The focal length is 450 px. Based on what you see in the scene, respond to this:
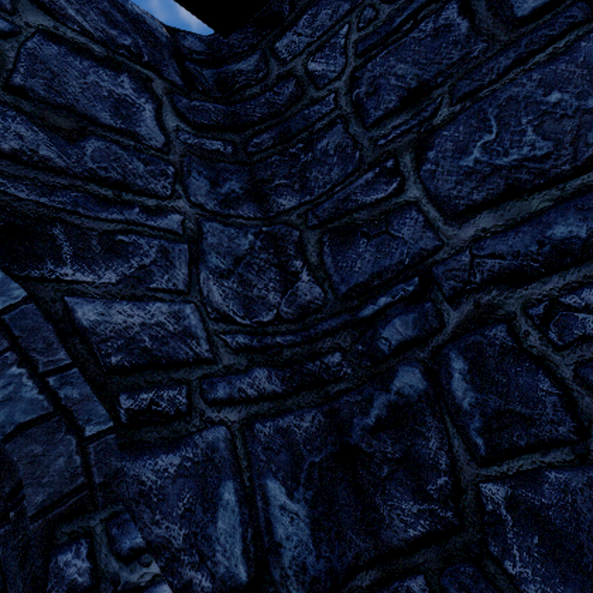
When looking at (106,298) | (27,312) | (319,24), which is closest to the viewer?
(27,312)

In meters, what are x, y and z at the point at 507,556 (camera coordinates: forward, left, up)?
(2.11, -0.97, -1.17)

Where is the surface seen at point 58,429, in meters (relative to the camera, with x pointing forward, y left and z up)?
(1.48, 0.69, -0.38)

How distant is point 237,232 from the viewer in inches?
109

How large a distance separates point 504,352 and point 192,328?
149cm

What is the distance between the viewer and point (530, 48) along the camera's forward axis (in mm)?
2104

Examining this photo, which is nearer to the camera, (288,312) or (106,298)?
(106,298)

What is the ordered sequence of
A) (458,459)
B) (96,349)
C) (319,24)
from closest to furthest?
(96,349) < (458,459) < (319,24)

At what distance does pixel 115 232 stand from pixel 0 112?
632 mm

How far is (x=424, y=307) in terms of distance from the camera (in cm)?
239

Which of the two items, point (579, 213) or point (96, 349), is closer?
point (96, 349)

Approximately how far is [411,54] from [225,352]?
79.0 inches

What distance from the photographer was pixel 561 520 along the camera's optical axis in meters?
1.99

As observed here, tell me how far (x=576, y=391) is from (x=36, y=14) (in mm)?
3160

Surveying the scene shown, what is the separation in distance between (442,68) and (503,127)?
535 millimetres

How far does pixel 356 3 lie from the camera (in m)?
2.75

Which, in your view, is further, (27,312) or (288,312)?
(288,312)

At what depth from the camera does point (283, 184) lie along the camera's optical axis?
2.95 metres

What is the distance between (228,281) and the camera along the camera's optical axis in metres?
2.54

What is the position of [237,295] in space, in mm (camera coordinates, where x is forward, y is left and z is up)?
(2552, 309, 19)

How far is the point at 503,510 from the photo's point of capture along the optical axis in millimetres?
2131

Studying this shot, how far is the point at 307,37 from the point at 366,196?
51.4 inches

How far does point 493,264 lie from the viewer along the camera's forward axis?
7.17 ft
